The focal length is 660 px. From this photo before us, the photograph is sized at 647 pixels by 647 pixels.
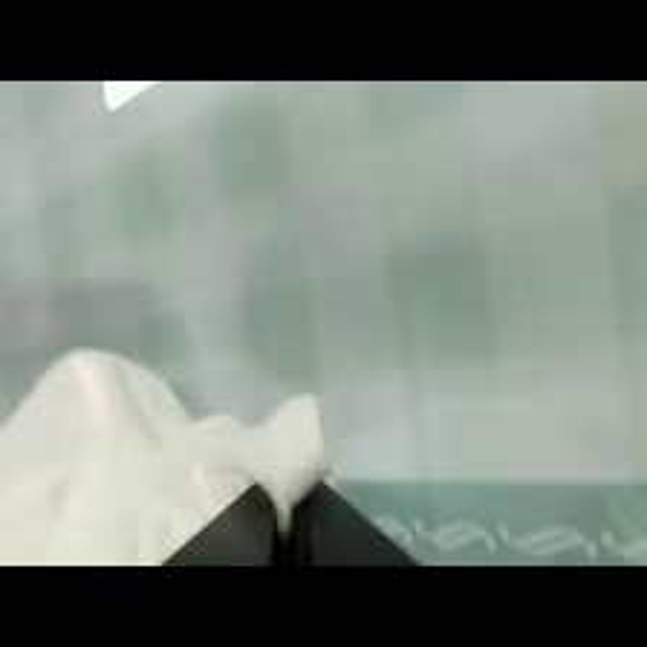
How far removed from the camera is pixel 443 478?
0.243 metres

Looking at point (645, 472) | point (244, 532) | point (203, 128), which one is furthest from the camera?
point (203, 128)

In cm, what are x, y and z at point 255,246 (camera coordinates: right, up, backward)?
(-1.1, 4.9, -29.0)

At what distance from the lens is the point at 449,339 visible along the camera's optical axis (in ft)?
0.766

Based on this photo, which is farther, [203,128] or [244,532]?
[203,128]

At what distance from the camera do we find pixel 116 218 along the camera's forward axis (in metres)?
0.354

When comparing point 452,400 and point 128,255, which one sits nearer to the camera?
point 452,400

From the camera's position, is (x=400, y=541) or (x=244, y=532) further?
(x=400, y=541)

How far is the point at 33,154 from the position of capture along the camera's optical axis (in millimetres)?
399

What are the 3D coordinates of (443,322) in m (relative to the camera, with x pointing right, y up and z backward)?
(0.057, 0.013, -0.234)

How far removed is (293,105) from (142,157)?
3.94 inches

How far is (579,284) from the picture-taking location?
201 millimetres

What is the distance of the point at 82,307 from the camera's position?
38.1 centimetres

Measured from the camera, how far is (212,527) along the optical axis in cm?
14.8

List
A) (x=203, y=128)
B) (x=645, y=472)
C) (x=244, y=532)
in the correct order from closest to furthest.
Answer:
(x=244, y=532) → (x=645, y=472) → (x=203, y=128)

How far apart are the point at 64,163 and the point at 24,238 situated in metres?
0.066

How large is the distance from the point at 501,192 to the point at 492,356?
5.4 cm

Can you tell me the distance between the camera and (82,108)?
359mm

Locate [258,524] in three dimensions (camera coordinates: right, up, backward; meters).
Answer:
(-0.005, -0.037, -0.149)

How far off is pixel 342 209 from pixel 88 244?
178 mm

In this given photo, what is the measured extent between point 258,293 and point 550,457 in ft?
0.453

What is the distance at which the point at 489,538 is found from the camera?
23.3 centimetres

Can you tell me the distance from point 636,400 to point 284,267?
0.468 ft
